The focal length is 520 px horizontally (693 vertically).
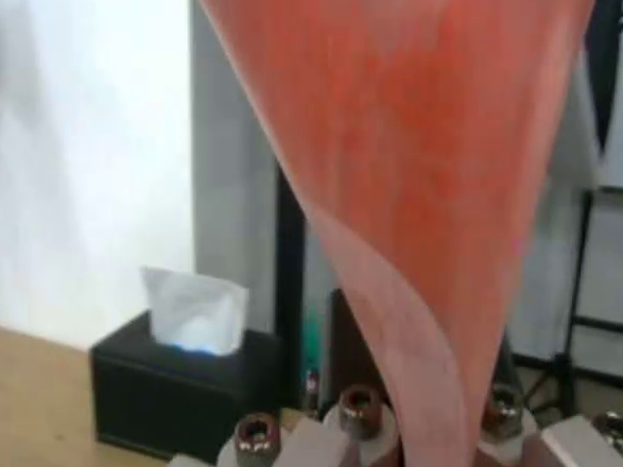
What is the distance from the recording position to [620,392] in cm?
245.5

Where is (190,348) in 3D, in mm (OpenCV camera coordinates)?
(-145, 105, 631)

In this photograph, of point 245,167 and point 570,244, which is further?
point 570,244

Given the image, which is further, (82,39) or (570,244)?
(570,244)

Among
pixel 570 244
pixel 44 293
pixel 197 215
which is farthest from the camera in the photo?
pixel 570 244

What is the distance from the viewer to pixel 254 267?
897 millimetres

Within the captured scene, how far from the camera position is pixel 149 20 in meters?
0.717

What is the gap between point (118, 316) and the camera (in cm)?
80.7

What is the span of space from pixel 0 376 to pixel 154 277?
0.316m

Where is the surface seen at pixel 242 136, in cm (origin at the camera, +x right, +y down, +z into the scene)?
(-10.6, -11.3, 82.7)

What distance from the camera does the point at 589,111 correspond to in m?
1.378

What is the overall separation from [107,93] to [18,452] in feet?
1.220

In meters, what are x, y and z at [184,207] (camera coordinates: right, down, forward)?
(-0.176, -0.026, 0.738)

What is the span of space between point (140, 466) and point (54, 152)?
1.323 ft

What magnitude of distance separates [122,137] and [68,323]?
257 mm

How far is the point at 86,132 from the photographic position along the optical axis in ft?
2.562

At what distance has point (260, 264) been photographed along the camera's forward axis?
911 mm

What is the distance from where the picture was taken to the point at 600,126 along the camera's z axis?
1405 mm

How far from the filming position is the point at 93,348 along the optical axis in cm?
61.9

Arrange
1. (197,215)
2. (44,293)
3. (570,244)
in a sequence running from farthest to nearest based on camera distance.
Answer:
1. (570,244)
2. (44,293)
3. (197,215)

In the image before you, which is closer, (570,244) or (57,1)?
(57,1)

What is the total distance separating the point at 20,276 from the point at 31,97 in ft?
0.722

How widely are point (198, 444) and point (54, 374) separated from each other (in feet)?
1.021
